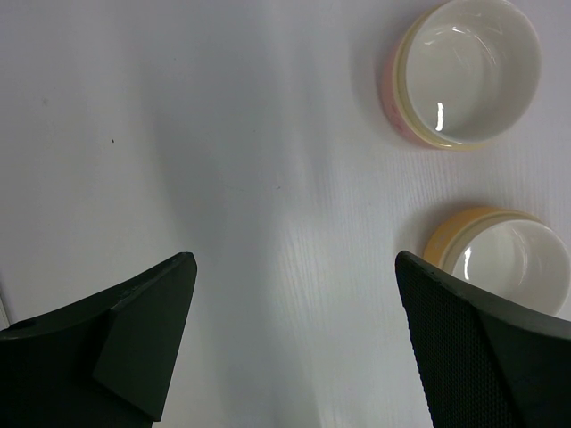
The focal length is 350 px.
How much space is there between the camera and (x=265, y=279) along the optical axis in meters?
0.335

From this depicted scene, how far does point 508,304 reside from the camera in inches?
3.37

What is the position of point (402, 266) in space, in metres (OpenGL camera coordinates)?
(0.046, -0.021, -0.141)

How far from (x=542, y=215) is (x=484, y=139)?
0.132 m

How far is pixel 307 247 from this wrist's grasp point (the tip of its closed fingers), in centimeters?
18.3

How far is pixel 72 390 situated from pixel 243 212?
0.835 feet

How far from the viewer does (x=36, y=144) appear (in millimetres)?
302

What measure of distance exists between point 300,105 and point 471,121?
0.498 ft

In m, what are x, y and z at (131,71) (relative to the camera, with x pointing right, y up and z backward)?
(-0.136, 0.123, -0.297)

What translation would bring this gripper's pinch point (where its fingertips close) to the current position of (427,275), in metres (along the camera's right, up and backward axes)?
(0.044, -0.001, 0.037)

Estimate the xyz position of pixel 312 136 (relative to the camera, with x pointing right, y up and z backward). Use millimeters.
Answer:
(20, 70, -314)

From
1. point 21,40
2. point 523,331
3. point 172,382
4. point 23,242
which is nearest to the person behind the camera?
point 523,331

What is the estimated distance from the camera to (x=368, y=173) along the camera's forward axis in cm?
32.3

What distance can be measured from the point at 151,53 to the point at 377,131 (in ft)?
0.686

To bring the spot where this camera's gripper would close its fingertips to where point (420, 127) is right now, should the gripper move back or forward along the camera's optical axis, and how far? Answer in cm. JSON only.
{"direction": "forward", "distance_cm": 12.4}

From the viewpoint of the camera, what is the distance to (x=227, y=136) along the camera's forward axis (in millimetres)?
310

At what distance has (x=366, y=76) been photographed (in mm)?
308

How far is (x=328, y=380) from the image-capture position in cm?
35.7

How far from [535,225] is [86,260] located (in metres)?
0.398

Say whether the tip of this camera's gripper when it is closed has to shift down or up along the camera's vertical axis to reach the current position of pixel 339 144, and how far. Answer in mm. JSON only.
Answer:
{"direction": "up", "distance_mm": 82}

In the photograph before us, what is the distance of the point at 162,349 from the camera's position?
115 millimetres

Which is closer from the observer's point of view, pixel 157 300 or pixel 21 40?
pixel 157 300

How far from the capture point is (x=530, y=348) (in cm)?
6.2

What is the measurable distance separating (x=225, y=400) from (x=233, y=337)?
71 millimetres

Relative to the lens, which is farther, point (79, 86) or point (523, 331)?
point (79, 86)

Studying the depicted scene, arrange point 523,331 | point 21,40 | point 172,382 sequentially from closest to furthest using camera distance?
point 523,331 → point 21,40 → point 172,382

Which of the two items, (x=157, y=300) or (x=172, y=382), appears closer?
(x=157, y=300)
